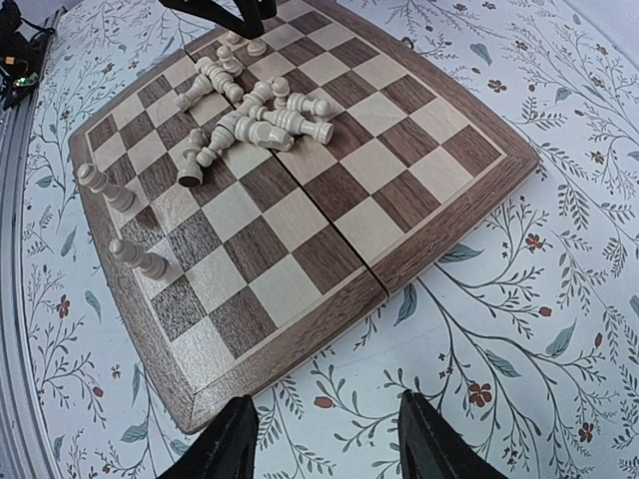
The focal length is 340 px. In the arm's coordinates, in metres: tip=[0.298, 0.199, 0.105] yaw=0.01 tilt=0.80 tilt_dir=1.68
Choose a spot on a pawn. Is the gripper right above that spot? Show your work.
Pawn: pixel (125, 251)
Going straight down, the gripper lands at: (342, 385)
Error right in the image ≈ -0.110 m
Error up in the image ≈ 0.068 m
Image right, in the arm's axes = (cos(yaw), sin(yaw)) = (cos(0.01), sin(0.01)) = (1.000, 0.010)
Image up, in the arm's axes = (-sin(yaw), cos(yaw)) = (-0.010, 1.000)
Move = error right * image right + error up * image up = -0.110 * (1.000, 0.010) + 0.068 * (-0.010, 1.000) = (-0.111, 0.067) m
Goal = tip + move = (0.298, 0.199) + (-0.111, 0.067) = (0.187, 0.266) m
Distance to move = sqrt((-0.111)^2 + 0.067^2) = 0.130 m
Lined up (within 0.02 m)? 0.130 >= 0.02, so no
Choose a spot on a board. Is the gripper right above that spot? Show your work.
Board: pixel (292, 241)
Going straight down, the gripper lands at: (342, 385)
Error right in the image ≈ -0.024 m
Error up in the image ≈ 0.081 m
Image right, in the arm's axes = (cos(yaw), sin(yaw)) = (cos(0.01), sin(0.01)) = (1.000, 0.010)
Image up, in the arm's axes = (-sin(yaw), cos(yaw)) = (-0.010, 1.000)
Move = error right * image right + error up * image up = -0.024 * (1.000, 0.010) + 0.081 * (-0.010, 1.000) = (-0.025, 0.081) m
Goal = tip + move = (0.298, 0.199) + (-0.025, 0.081) = (0.273, 0.280) m
Distance to move = sqrt((-0.025)^2 + 0.081^2) = 0.085 m
Lined up (within 0.02 m)? 0.085 >= 0.02, so no
